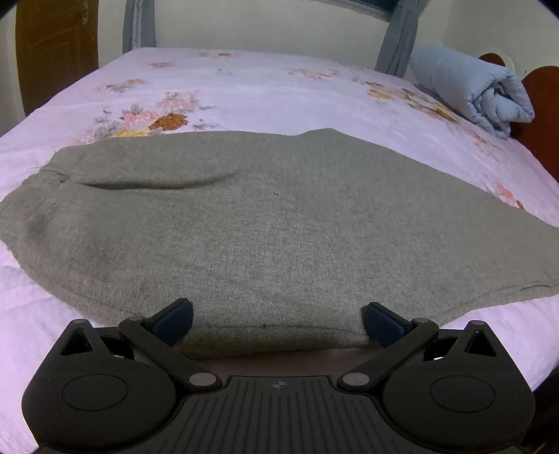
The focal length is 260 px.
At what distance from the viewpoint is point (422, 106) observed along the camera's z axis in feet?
2.260

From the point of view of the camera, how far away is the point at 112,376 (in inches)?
2.12

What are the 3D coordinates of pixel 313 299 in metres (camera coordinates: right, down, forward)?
(0.021, 0.035, 0.160)

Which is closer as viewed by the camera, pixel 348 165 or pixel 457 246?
pixel 457 246

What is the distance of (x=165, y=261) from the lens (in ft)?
0.530

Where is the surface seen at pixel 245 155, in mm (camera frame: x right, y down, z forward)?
(-35, -90, 255)

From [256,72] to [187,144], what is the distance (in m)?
0.481

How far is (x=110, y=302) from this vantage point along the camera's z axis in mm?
134

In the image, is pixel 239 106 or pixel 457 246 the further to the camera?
pixel 239 106

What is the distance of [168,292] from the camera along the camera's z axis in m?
0.147

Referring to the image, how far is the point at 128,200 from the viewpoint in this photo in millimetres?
188

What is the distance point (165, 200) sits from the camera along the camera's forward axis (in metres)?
0.199

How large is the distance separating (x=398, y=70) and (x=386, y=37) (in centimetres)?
26.8

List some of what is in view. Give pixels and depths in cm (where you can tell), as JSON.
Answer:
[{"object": "wooden headboard", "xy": [545, 115]}, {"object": "rolled light-blue quilt", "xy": [479, 91], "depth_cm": 69.2}, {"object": "pink floral bedsheet", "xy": [245, 91], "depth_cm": 45.8}]

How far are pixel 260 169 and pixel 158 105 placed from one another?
0.293 meters

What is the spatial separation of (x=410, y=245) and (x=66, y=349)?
24.1cm

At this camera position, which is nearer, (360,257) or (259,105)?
(360,257)

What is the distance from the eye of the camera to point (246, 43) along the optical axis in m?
1.305
